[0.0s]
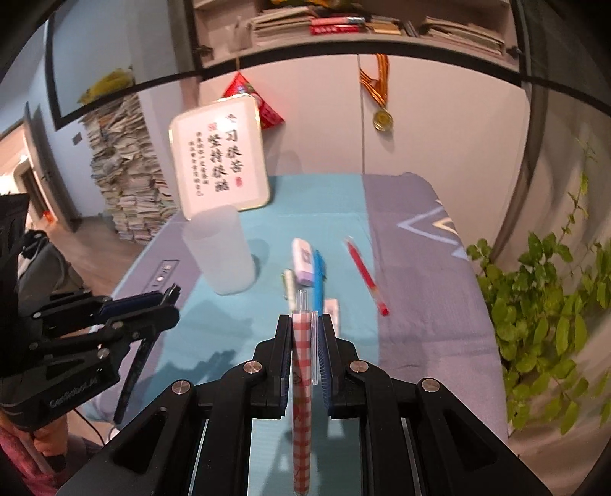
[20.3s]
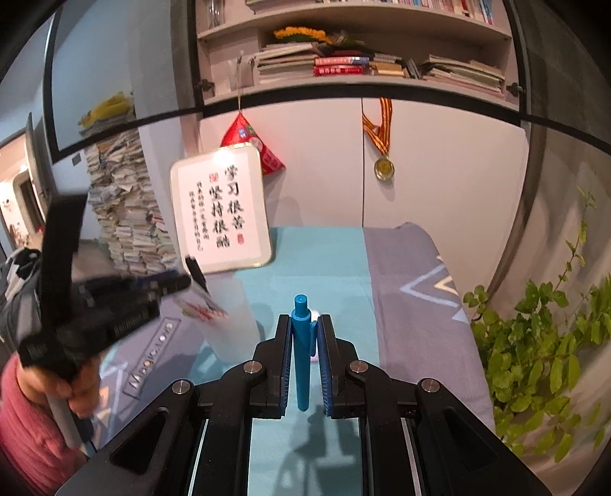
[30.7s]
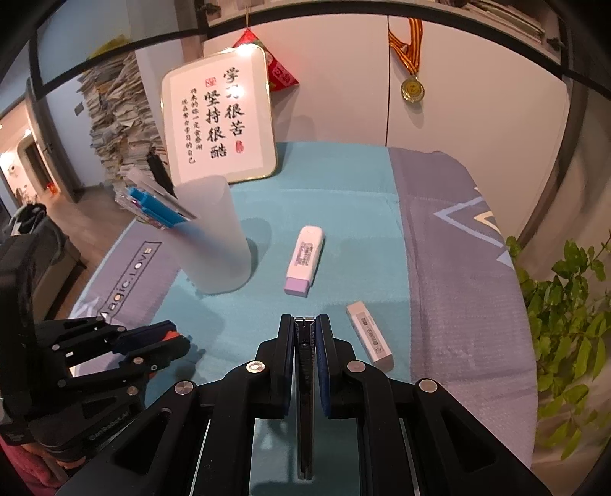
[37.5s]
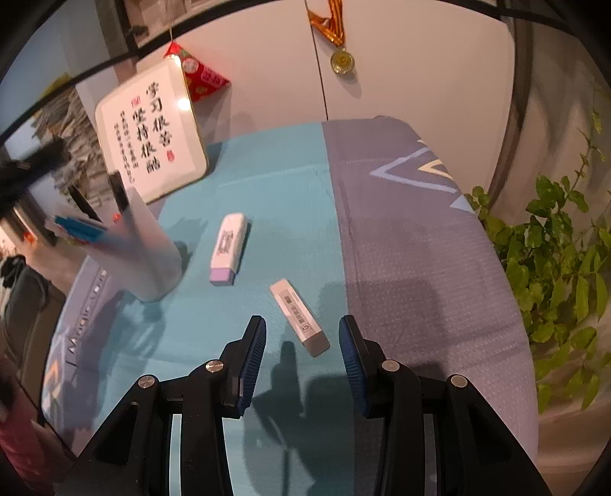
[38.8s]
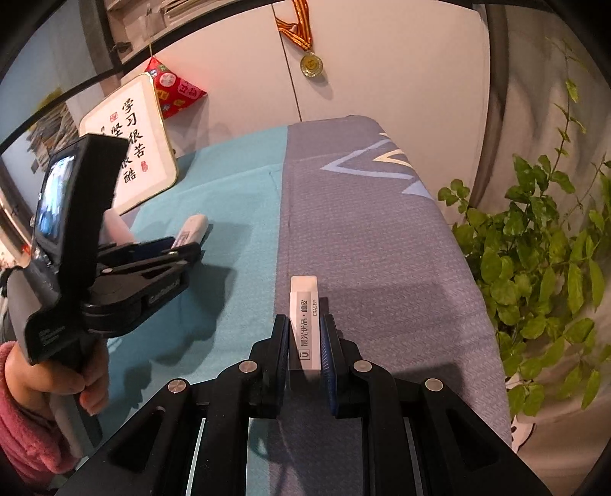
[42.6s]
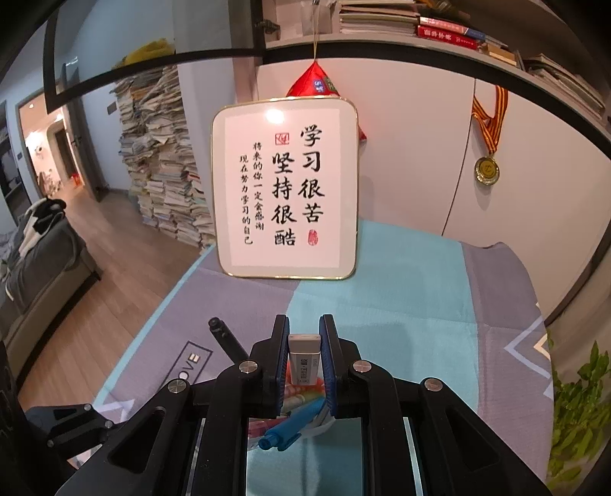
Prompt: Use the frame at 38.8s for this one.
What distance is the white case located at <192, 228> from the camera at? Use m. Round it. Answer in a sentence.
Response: The range from the camera to the white case located at <192, 228> is 0.22 meters.

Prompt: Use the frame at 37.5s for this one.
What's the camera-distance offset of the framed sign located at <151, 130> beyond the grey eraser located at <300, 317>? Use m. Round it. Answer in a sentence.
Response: The depth of the framed sign located at <151, 130> minus the depth of the grey eraser located at <300, 317> comes out to 0.12 meters.

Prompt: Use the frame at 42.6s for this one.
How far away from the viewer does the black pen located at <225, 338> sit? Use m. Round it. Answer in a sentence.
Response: The estimated depth of the black pen located at <225, 338> from the camera is 0.12 meters.

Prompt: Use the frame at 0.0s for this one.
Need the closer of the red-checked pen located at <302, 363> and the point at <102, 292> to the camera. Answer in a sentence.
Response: Comparing the red-checked pen located at <302, 363> with the point at <102, 292>, the nearer to the camera is the red-checked pen located at <302, 363>.

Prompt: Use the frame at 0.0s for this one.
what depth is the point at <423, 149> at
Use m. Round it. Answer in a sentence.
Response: Along the camera's viewing axis, the point at <423, 149> is 0.56 meters out.

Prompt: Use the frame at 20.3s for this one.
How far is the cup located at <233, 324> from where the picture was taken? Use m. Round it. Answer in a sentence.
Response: Measured from the camera, the cup located at <233, 324> is 0.24 meters away.

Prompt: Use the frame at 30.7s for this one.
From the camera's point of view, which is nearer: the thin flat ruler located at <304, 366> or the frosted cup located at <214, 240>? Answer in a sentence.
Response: Of the thin flat ruler located at <304, 366> and the frosted cup located at <214, 240>, nearest the camera position is the thin flat ruler.

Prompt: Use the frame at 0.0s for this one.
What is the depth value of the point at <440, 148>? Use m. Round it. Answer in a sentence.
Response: The z-distance from the camera to the point at <440, 148> is 0.54 meters.

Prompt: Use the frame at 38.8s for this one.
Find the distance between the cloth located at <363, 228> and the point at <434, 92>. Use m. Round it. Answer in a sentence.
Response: The estimated distance from the point at <434, 92> to the cloth located at <363, 228> is 0.53 meters.

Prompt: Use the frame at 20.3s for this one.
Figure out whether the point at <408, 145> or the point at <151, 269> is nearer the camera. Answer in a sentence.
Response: Of the point at <151, 269> and the point at <408, 145>, nearest the camera position is the point at <408, 145>.

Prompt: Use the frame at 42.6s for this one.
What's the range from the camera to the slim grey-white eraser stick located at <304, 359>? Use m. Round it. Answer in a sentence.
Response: The scene depth at the slim grey-white eraser stick located at <304, 359> is 0.11 meters.

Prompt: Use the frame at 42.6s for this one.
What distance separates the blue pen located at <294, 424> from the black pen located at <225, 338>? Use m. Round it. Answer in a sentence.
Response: The blue pen located at <294, 424> and the black pen located at <225, 338> are 0.06 meters apart.

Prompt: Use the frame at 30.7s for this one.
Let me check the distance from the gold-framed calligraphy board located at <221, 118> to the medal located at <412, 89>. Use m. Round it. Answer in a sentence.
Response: Measured in 3D, the distance from the gold-framed calligraphy board located at <221, 118> to the medal located at <412, 89> is 0.43 meters.

